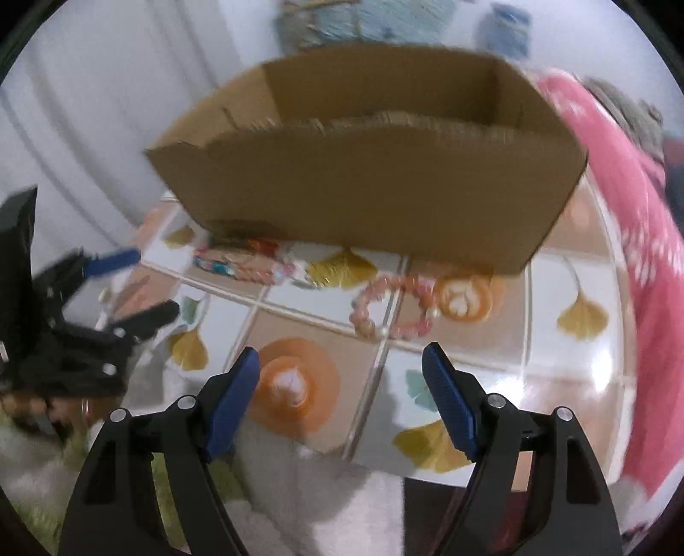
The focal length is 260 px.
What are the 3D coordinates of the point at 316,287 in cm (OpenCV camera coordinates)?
(-1.7, 0.3, 20.4)

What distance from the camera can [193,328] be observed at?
205mm

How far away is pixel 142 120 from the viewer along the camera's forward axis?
0.823 metres

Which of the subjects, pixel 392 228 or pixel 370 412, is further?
pixel 392 228

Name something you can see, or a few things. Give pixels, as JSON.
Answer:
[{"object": "pink cloth", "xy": [633, 223]}, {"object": "white curtain", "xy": [86, 107]}, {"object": "pink bead bracelet", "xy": [396, 306]}]

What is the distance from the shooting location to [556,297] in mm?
156

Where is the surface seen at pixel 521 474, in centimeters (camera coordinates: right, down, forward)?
(11.9, 12.5, 10.5)

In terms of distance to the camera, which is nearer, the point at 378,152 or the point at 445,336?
the point at 378,152

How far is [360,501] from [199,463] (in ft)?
0.412

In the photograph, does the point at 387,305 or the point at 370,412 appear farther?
the point at 387,305

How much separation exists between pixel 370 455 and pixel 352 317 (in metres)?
0.096

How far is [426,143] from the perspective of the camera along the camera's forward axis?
11.8 centimetres

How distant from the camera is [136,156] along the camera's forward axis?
86.8cm

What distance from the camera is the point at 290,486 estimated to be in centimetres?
13.2

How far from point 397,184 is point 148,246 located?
317 millimetres

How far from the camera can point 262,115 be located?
0.284 m

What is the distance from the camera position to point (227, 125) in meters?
0.228

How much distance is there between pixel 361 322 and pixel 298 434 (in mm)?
89
